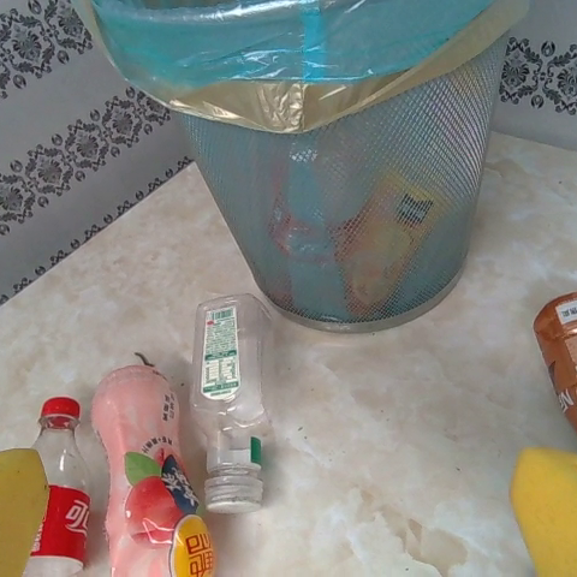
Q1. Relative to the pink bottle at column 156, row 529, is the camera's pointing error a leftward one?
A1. No

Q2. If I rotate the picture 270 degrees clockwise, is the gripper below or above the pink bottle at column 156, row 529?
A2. Above

